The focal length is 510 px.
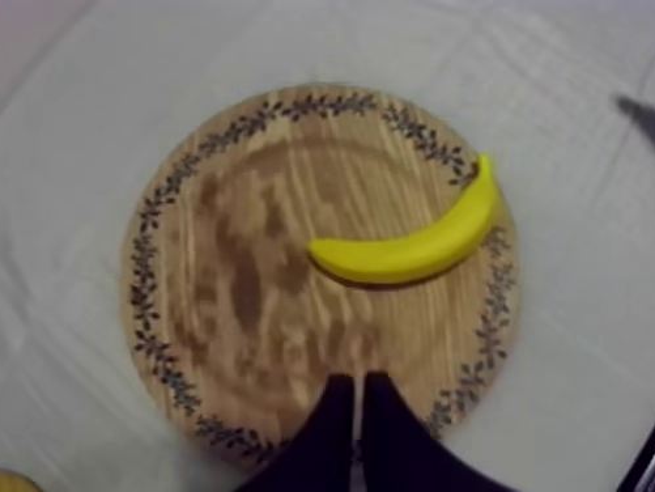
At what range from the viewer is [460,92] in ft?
1.354

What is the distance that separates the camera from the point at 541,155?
0.391 metres

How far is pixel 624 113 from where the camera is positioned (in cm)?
38.5

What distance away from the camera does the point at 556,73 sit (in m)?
0.403

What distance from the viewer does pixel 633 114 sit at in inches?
15.09

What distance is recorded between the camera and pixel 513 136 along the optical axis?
398 mm

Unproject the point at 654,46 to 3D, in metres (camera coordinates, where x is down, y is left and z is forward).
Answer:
(-0.199, -0.320, 0.394)

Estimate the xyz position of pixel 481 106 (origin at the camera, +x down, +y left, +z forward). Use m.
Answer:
(-0.120, -0.131, 0.408)

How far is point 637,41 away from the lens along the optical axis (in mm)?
398

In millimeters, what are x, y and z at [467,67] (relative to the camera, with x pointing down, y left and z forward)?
(-159, -123, 418)

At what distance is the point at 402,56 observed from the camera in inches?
16.85

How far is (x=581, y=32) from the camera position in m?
0.409
